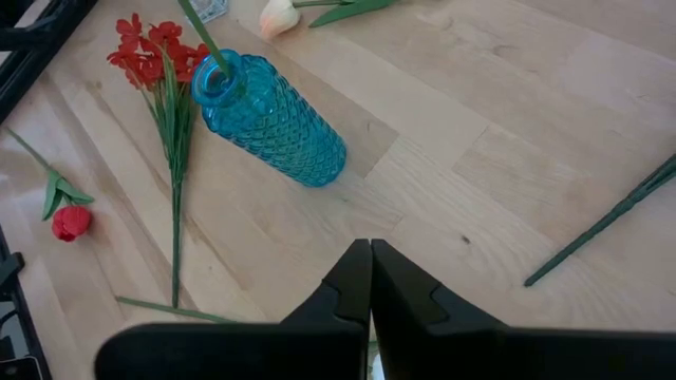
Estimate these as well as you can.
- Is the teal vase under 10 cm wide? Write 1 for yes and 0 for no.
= 1
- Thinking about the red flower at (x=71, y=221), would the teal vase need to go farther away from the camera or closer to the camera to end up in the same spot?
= farther
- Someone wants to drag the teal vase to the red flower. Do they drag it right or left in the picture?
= left
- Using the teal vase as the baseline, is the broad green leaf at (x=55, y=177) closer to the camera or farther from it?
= farther
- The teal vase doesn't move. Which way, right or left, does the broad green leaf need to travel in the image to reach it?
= right
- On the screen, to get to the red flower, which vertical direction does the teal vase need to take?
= down
